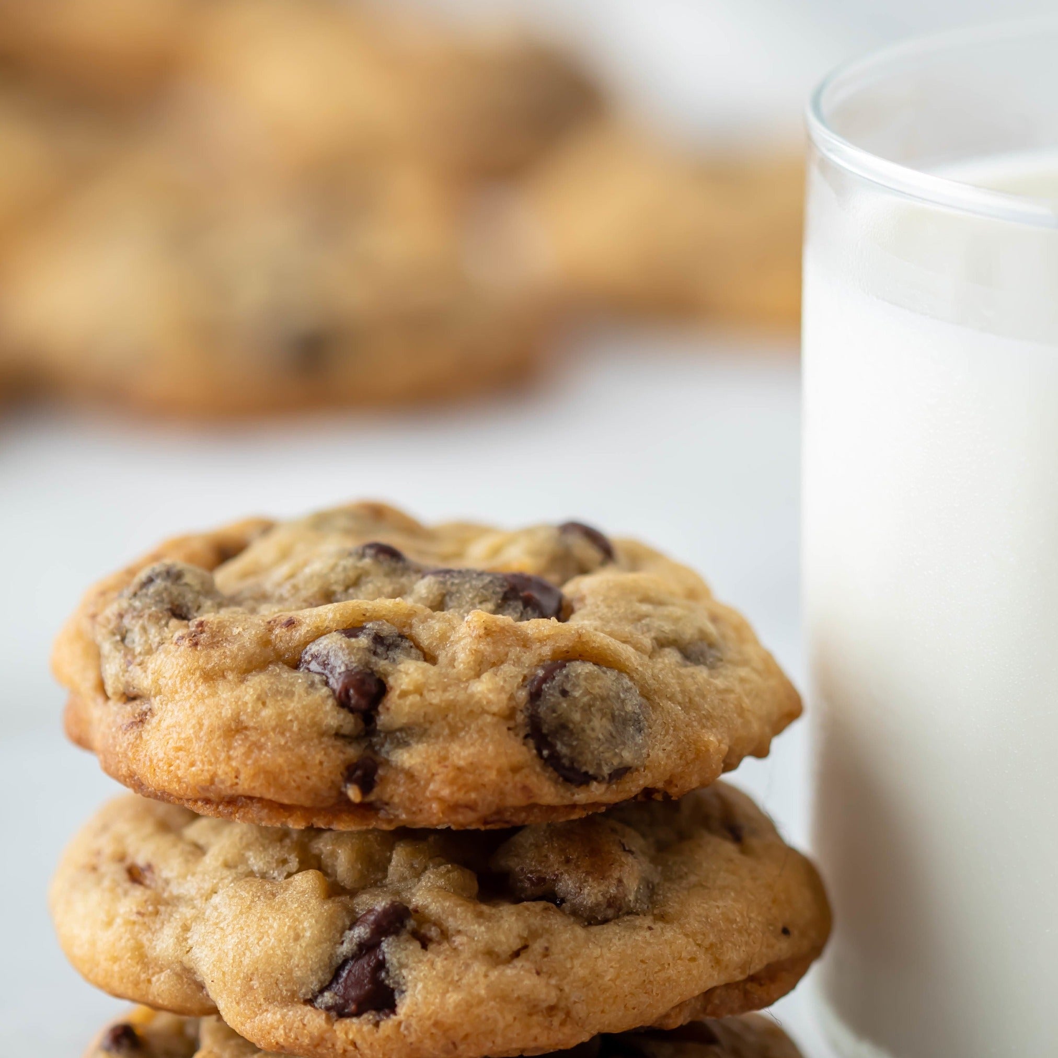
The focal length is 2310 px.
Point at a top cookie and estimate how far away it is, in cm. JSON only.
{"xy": [414, 673], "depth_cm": 20.2}
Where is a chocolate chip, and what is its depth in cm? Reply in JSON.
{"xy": [581, 866], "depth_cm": 21.1}
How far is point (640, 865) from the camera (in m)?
0.214
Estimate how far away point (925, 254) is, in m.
0.213
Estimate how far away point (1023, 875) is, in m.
0.225
